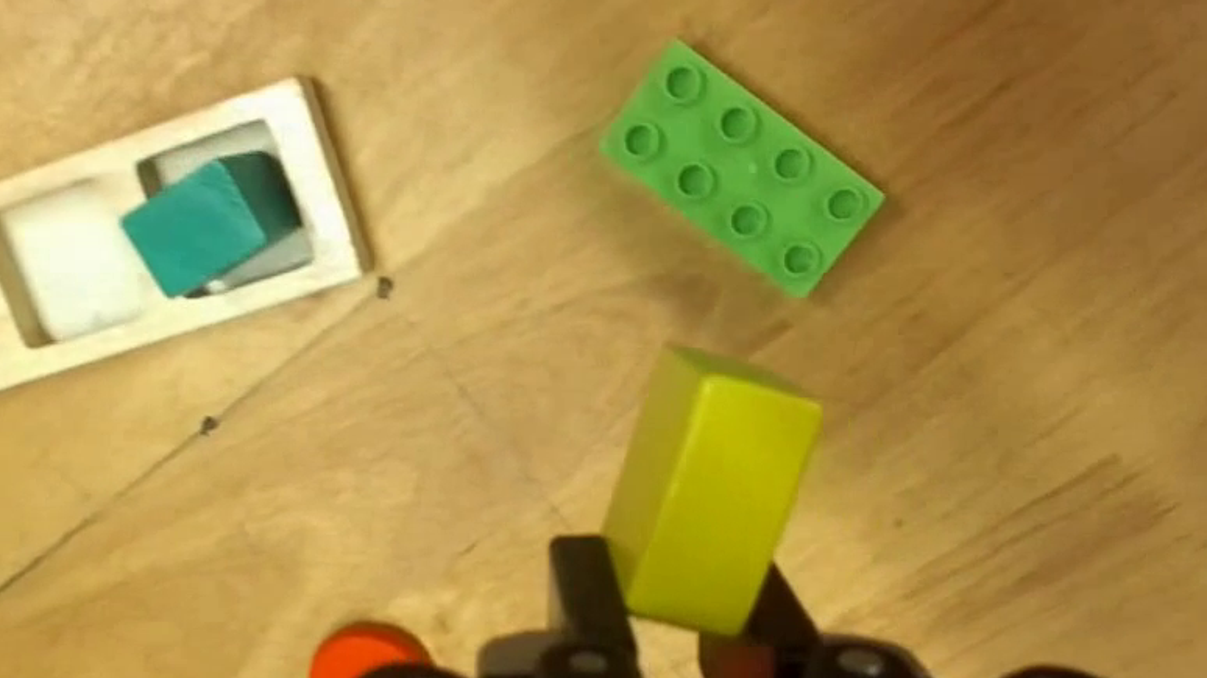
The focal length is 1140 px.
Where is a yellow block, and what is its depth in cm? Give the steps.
Position in the image: (722, 441)
Opposite edges: (663, 619), (748, 365)
Apparent size = √((748 − 663)² + (619 − 365)²) = 268 px
Physical size ≈ 3.5 cm
Distance from the camera = focal length × physical size / apparent size = 1140 × 3.5 / 268 = 14.9 cm
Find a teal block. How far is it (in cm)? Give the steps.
Position in the image: (217, 215)
Opposite edges: (144, 261), (284, 176)
Apparent size = √((284 − 144)² + (261 − 176)²) = 164 px
Physical size ≈ 4.3 cm
Distance from the camera = focal length × physical size / apparent size = 1140 × 4.3 / 164 = 29.9 cm
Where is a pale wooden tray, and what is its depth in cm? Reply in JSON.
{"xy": [272, 119], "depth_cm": 29.6}
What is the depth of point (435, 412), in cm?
32.7
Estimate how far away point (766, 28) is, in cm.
28.3
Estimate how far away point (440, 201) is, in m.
0.309
